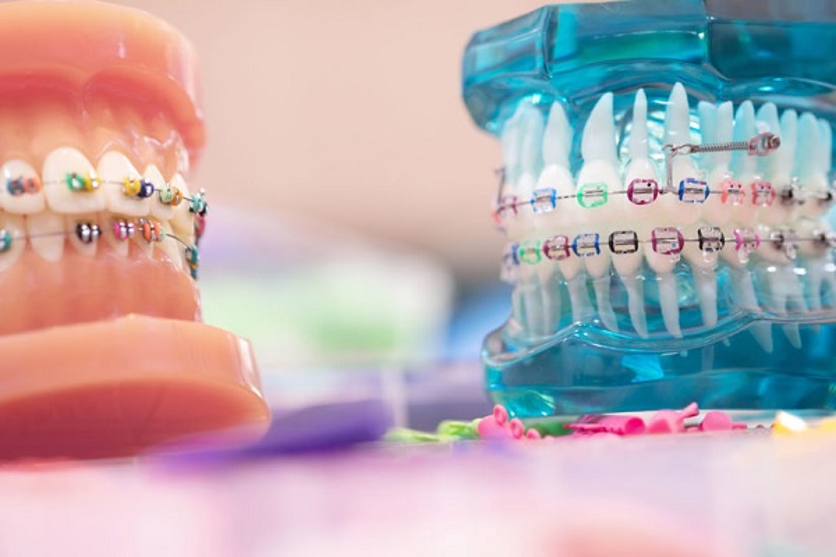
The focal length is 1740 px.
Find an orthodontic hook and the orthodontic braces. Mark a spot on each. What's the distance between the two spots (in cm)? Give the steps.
Orthodontic hook: at (747, 145), depth ~ 28.6 cm
Orthodontic braces: at (680, 191), depth ~ 28.4 cm
Offset across the image ~ 1.4 cm
Depth offset = 28.6 - 28.4 = 0.2 cm
Distance = sqrt(offset across the image**2 + depth offset**2) = sqrt(1.4**2 + 0.2**2) = 1.4 cm
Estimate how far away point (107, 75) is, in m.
0.271
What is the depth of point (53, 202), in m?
0.264
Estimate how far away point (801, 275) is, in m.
0.297
